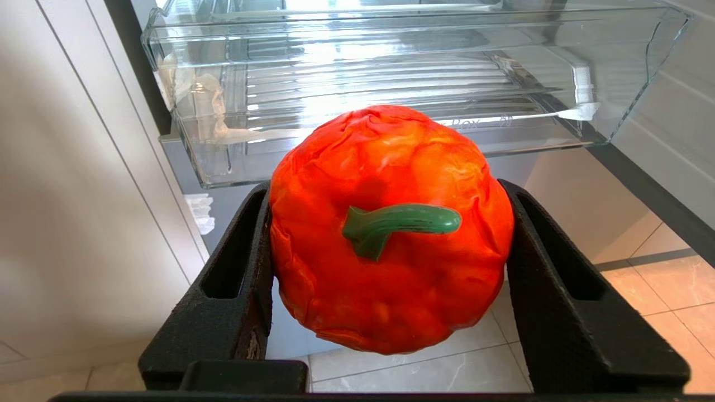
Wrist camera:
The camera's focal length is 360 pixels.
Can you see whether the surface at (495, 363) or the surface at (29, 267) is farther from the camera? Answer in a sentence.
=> The surface at (495, 363), it's more distant.
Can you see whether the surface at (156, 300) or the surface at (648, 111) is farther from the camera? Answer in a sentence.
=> The surface at (156, 300), it's more distant.
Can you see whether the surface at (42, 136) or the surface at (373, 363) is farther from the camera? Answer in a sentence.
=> The surface at (373, 363), it's more distant.
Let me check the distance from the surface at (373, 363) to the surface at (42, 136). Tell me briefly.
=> Looks like 91.3 cm.
